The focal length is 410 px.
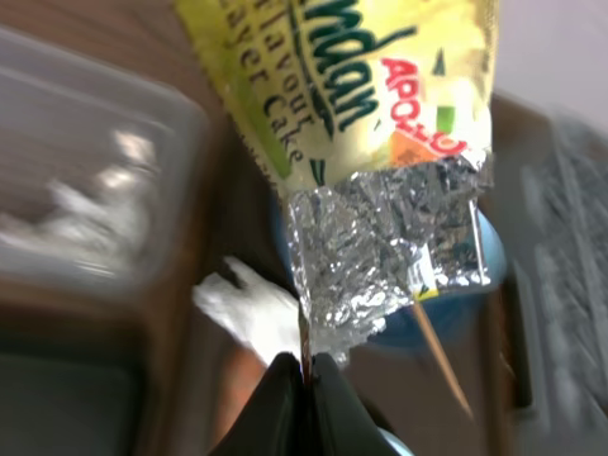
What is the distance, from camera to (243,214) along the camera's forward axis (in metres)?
0.366

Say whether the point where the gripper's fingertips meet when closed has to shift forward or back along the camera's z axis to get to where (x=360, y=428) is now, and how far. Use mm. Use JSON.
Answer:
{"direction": "back", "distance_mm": 34}

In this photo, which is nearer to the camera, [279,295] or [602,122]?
[279,295]

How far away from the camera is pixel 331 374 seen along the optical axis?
80 mm

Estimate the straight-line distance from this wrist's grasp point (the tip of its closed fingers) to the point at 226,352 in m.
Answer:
0.235

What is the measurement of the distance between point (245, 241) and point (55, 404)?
178 millimetres

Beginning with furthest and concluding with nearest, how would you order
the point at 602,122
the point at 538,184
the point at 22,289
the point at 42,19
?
the point at 602,122 > the point at 538,184 > the point at 42,19 > the point at 22,289

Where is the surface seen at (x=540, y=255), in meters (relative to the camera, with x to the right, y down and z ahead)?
(0.243, 0.028, 0.423)

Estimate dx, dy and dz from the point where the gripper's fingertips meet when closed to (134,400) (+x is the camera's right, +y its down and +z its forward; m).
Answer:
(-0.114, 0.085, 0.184)

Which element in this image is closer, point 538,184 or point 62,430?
point 62,430

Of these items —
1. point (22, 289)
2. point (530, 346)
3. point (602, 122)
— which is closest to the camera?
point (22, 289)

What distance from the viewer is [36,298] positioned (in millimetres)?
279

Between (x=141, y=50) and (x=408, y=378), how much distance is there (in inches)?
15.58

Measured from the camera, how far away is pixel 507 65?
1.785 ft

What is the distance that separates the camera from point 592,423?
0.332 metres

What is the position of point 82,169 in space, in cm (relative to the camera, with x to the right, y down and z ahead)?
(-17.7, -4.7, 32.6)

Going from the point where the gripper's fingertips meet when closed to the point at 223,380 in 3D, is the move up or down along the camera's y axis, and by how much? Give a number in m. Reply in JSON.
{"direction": "down", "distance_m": 0.080}

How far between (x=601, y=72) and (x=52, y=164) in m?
0.651

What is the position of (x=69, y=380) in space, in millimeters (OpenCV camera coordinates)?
(-156, 101, 268)

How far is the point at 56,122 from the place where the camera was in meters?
0.331

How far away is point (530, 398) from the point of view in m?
0.385

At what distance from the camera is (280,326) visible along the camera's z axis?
31.7 centimetres

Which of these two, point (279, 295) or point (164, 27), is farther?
point (164, 27)

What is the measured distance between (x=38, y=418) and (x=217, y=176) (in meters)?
0.222

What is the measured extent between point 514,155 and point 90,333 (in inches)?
19.01

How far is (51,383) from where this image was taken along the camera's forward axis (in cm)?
26.4

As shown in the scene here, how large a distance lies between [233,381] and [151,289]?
0.306 ft
